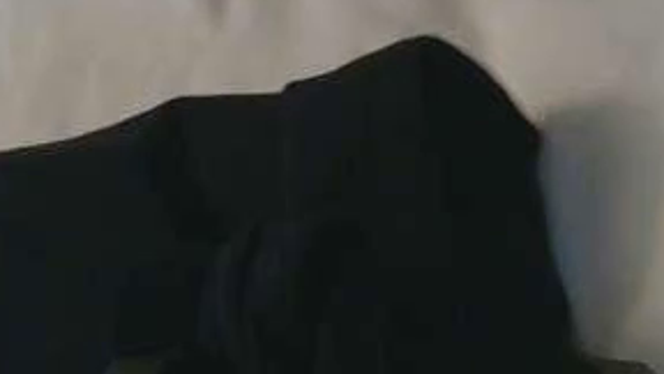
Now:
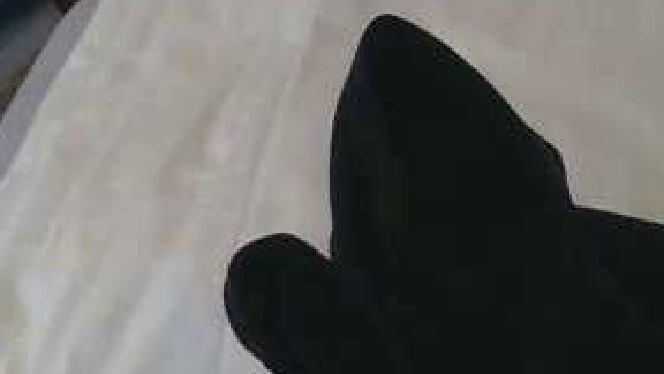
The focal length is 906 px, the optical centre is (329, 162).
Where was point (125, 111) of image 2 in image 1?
out of view
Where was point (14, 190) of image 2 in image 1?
out of view
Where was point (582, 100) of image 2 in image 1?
out of view
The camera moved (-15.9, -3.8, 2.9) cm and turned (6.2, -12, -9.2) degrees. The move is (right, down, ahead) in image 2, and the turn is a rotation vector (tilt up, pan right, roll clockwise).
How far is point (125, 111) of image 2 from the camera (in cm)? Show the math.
Match in image 1: out of view, so can't triangulate
Depth by eye ~ 73.3 cm
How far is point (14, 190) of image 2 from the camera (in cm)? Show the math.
Match in image 1: out of view, so can't triangulate
Depth by eye ~ 74.8 cm
